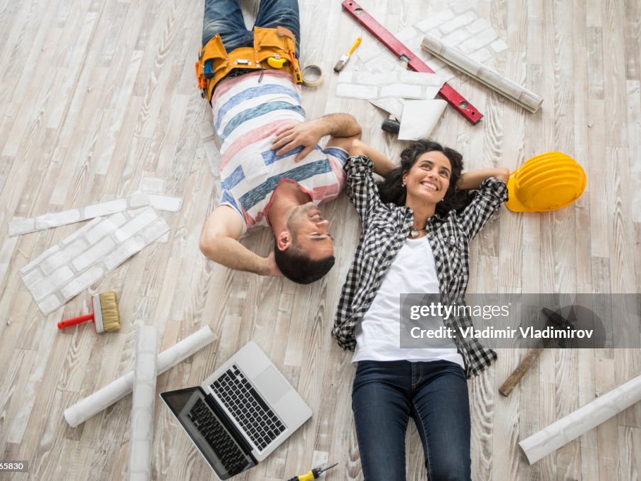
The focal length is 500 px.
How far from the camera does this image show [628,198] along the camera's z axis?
2195 mm

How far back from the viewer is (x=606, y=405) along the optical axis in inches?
73.2

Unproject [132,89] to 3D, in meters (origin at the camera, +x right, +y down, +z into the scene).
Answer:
(-0.93, -0.75, 2.52)

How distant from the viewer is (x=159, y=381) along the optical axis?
202cm

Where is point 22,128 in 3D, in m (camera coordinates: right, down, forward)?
(-1.45, -0.54, 2.47)

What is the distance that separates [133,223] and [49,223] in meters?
0.38

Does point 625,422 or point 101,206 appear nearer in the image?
point 625,422

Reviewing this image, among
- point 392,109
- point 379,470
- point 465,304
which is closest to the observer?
point 379,470

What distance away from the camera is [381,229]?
6.55 feet

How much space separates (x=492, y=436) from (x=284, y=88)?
65.1 inches

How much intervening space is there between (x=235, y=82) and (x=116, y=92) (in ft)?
2.39

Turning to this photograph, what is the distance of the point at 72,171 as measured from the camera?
93.2 inches

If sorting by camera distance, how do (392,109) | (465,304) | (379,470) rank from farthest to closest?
(392,109) → (465,304) → (379,470)

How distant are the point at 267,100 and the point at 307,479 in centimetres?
150

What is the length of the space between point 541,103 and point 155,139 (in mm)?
1847

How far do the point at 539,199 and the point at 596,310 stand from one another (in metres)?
0.51

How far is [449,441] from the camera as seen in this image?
1685 mm

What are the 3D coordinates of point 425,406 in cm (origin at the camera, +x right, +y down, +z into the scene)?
(37, 59, 177)

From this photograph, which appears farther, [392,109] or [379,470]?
[392,109]

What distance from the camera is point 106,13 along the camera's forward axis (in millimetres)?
2704

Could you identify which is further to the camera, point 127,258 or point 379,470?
point 127,258

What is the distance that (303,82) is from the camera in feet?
8.12

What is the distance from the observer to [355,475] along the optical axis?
6.12 ft
